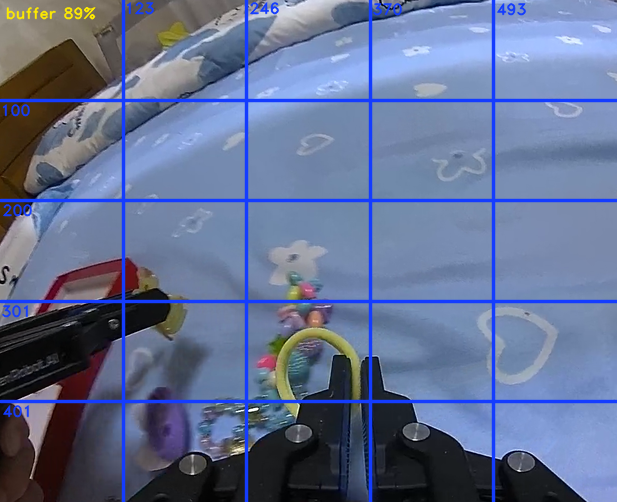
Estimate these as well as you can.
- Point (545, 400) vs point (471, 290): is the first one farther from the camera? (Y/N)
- N
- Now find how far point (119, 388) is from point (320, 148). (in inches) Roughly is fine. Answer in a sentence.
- I get 11 inches.
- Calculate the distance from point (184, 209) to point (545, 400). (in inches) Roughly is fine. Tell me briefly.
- Best guess: 14 inches.
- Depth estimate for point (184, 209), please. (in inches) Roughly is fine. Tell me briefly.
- Roughly 14 inches.
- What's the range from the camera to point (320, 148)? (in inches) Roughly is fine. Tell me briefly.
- Roughly 12 inches from the viewpoint.
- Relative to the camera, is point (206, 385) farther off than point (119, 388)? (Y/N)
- N
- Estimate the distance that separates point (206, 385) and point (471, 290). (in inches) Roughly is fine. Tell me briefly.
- About 6 inches, straight-line.
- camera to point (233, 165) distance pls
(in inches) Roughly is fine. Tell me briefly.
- About 15 inches.
